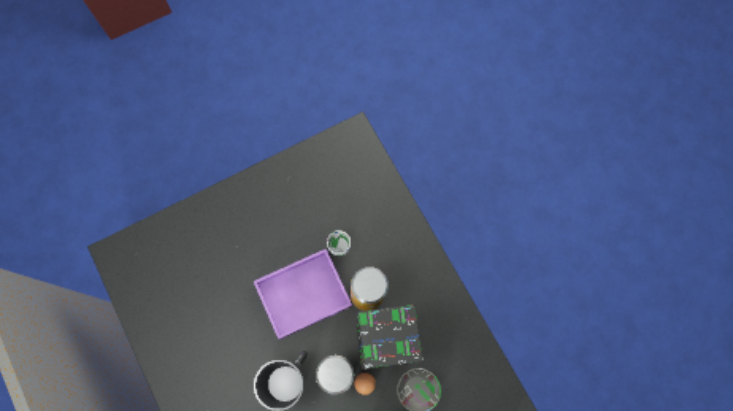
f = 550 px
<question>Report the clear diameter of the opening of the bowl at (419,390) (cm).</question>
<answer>Approx. 7.7 cm.</answer>
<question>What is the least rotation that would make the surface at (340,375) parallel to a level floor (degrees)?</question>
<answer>Approx. 0°.</answer>
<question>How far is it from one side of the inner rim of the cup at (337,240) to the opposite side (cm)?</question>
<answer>Approx. 4.4 cm.</answer>
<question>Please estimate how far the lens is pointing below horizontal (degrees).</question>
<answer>Approx. 72°.</answer>
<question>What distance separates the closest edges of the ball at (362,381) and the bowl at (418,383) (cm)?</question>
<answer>Approx. 4.1 cm.</answer>
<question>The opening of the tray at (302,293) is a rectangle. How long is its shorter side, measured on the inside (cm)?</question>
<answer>Approx. 11.3 cm.</answer>
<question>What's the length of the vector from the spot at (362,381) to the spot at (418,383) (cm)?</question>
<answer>Approx. 11.2 cm.</answer>
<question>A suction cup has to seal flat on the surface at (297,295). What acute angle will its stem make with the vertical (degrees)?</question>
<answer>Approx. 0°.</answer>
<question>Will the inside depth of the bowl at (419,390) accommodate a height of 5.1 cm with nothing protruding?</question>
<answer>No.</answer>
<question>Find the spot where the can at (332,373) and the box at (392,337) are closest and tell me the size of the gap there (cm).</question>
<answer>Approx. 1.7 cm.</answer>
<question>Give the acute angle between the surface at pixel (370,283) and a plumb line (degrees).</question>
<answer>Approx. 90°.</answer>
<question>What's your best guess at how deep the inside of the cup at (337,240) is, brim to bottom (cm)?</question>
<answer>Approx. 3.6 cm.</answer>
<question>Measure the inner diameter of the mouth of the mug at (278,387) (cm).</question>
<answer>Approx. 8.0 cm.</answer>
